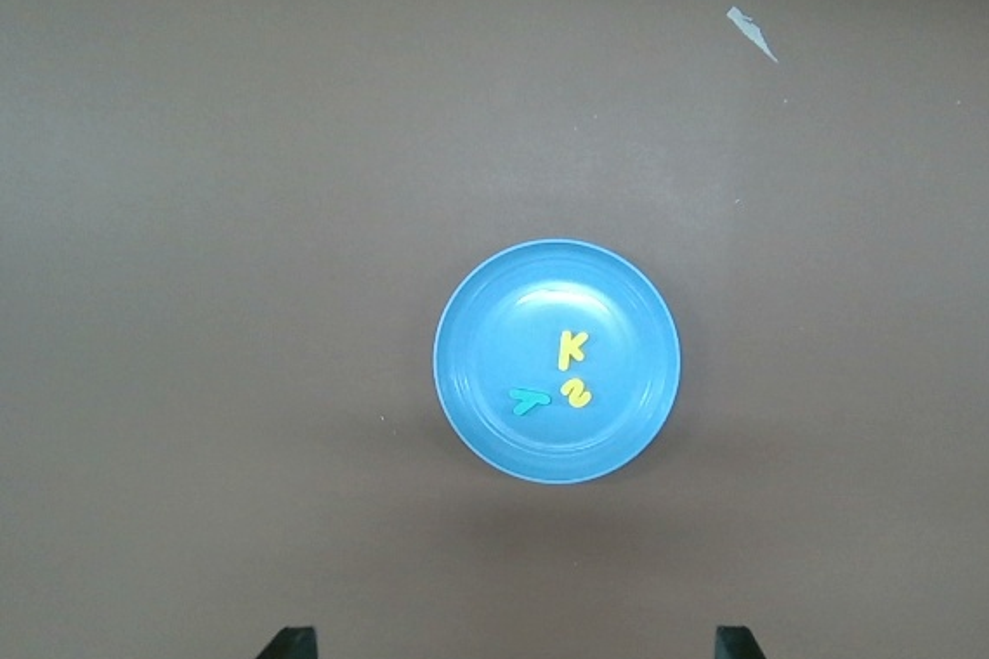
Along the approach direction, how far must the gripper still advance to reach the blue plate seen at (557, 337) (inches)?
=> roughly 15.7 inches
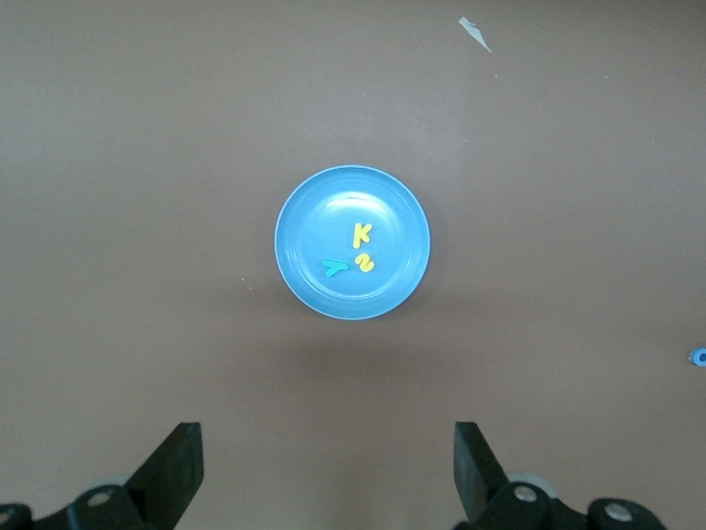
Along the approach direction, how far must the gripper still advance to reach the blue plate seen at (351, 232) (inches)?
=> roughly 16.0 inches
